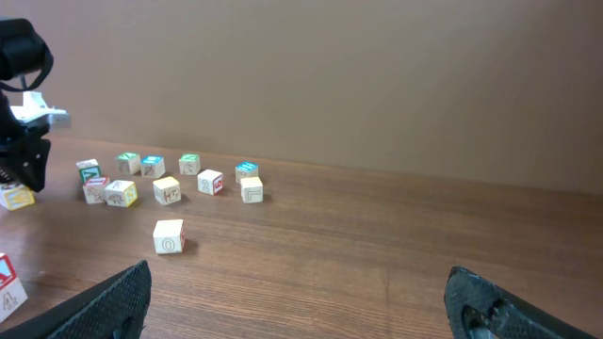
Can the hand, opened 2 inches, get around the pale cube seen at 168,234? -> yes
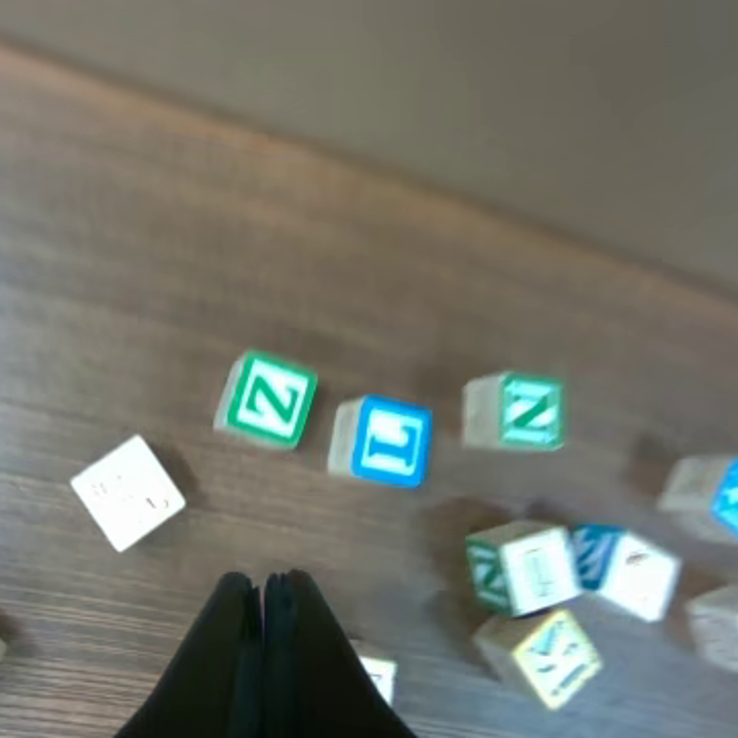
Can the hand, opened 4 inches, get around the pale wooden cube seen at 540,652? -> yes
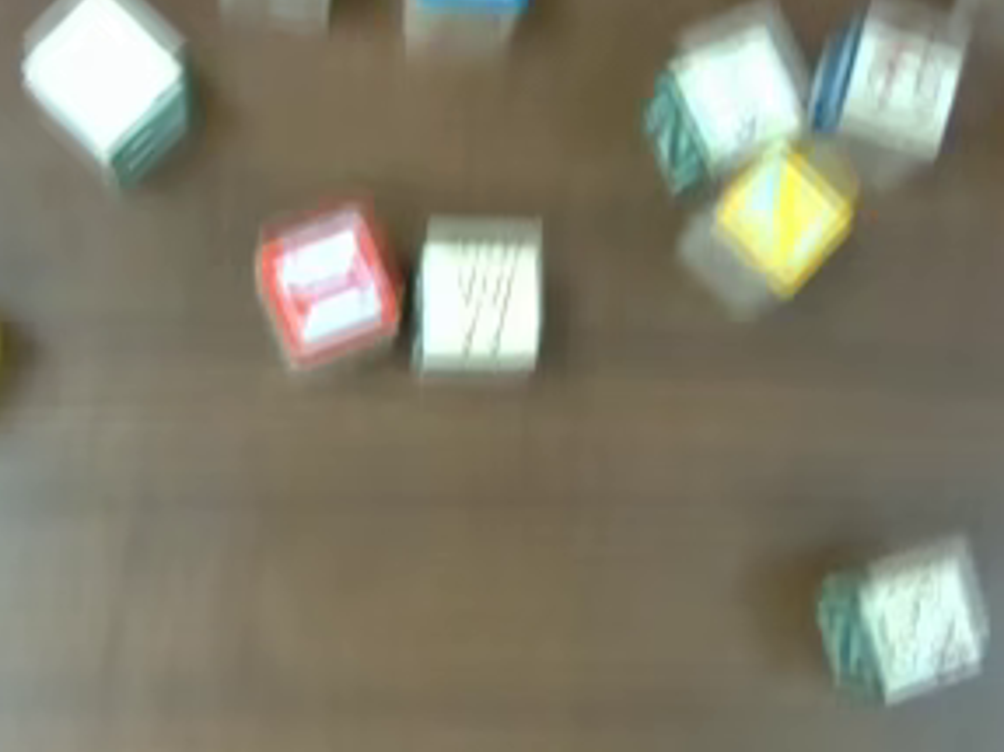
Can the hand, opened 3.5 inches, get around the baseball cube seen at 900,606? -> yes
